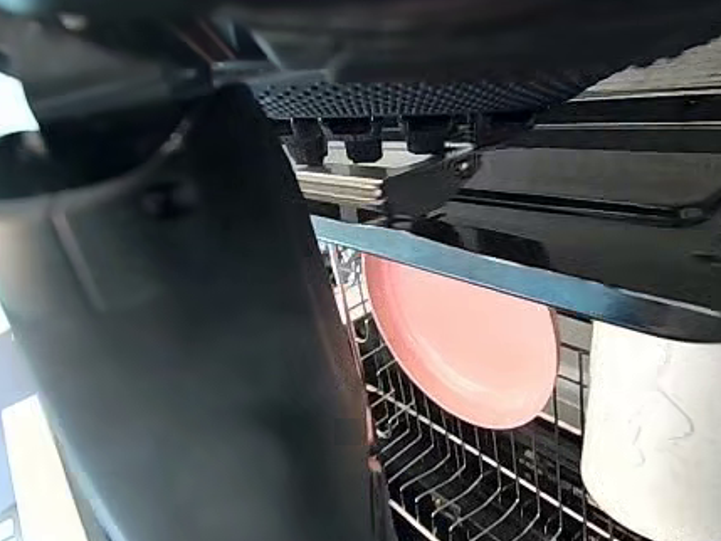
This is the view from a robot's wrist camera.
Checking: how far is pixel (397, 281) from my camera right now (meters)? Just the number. 0.426
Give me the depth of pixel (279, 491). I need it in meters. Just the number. 0.062
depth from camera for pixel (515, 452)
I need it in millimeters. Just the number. 449
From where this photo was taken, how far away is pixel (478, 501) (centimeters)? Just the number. 44.0
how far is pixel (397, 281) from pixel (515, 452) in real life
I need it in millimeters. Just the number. 189
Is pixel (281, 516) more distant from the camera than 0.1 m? No.
